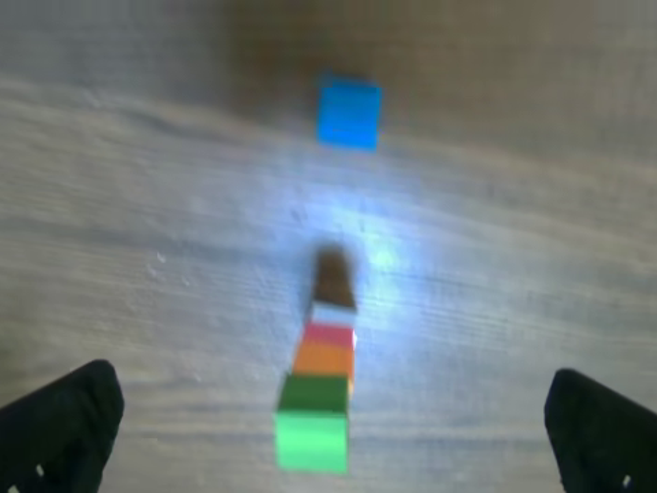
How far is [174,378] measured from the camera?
0.917 ft

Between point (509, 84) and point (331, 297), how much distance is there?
5.62 inches

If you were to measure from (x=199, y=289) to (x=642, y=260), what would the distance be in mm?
245

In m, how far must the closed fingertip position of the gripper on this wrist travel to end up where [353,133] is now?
0.13

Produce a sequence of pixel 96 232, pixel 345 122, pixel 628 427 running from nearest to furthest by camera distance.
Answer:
pixel 628 427
pixel 345 122
pixel 96 232

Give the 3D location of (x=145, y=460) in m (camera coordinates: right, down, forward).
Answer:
(-0.124, 0.146, 0.302)

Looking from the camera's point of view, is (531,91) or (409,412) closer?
(531,91)

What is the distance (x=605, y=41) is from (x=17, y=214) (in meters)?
0.32

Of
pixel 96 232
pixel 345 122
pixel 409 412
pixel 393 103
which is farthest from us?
pixel 409 412

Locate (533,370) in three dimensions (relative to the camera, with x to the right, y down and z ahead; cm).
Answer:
(12.0, 7.3, 25.9)

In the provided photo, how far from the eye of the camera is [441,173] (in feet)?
0.75

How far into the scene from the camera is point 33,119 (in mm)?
235

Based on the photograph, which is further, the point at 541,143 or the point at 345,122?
the point at 541,143

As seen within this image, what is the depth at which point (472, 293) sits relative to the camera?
24.7cm

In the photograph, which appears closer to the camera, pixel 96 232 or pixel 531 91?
pixel 531 91

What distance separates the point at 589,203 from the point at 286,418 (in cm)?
18.4

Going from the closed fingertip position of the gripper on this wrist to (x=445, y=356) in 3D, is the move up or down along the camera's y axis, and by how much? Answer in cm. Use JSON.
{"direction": "down", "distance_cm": 3.5}

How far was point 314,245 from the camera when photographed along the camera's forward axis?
246 mm

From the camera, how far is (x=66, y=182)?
0.803 feet

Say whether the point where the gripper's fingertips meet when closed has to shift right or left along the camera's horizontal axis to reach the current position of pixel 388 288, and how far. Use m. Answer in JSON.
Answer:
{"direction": "right", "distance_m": 0.032}

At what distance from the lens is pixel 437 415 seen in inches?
10.78

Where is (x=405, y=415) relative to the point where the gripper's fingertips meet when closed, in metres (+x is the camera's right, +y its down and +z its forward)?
(0.047, 0.075, 0.178)

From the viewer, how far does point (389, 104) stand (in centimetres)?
22.0

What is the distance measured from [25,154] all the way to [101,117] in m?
0.05

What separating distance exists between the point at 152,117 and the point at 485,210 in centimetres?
17.9

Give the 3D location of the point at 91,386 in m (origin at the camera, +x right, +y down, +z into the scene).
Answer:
(-0.047, 0.028, 0.087)

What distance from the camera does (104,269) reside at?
25.9cm
